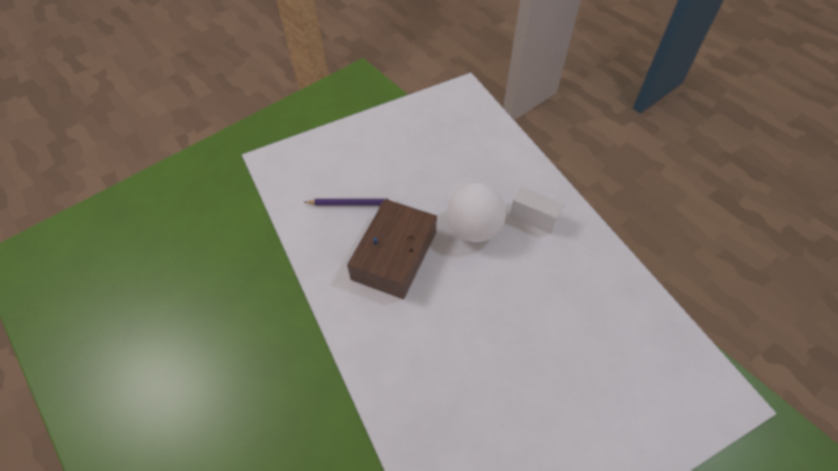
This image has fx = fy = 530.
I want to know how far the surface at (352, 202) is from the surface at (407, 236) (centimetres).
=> 11
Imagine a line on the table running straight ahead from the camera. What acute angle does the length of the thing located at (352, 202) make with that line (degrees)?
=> 89
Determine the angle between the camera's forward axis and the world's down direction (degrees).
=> 35
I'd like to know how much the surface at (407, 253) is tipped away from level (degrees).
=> 2
